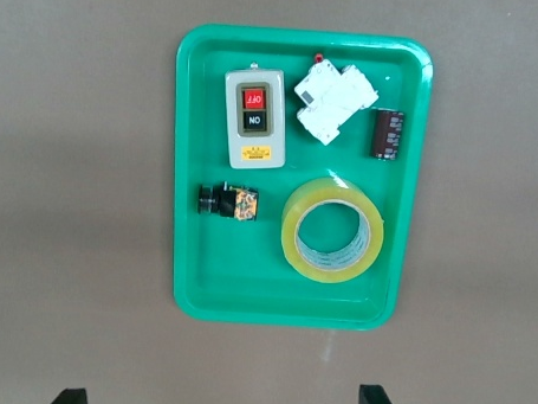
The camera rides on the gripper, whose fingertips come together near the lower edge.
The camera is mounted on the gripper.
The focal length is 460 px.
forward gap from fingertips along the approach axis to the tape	15 inches
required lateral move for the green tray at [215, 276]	left
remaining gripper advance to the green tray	16 inches
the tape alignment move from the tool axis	right 4 inches / up 1 inch
